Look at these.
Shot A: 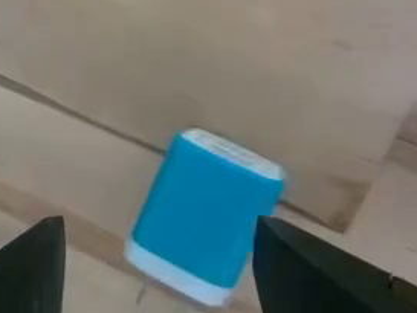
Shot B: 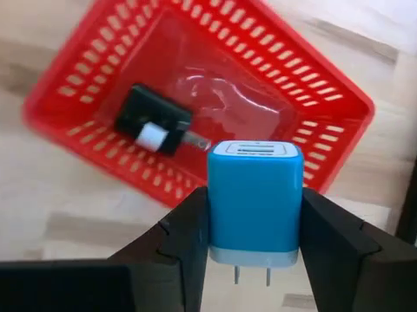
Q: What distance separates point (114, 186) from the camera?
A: 198 millimeters
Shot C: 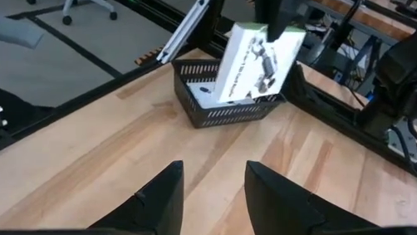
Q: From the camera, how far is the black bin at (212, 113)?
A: 368 millimeters
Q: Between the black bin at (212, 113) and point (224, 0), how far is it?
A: 263 millimeters
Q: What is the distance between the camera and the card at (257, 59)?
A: 319 millimeters
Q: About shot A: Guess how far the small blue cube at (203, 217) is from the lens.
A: 148 millimeters
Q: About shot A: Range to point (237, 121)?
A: 159 millimeters
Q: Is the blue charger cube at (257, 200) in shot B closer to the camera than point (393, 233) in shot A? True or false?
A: true
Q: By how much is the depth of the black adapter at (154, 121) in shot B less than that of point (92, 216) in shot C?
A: 94 millimeters
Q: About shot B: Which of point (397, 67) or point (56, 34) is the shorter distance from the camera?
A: point (56, 34)
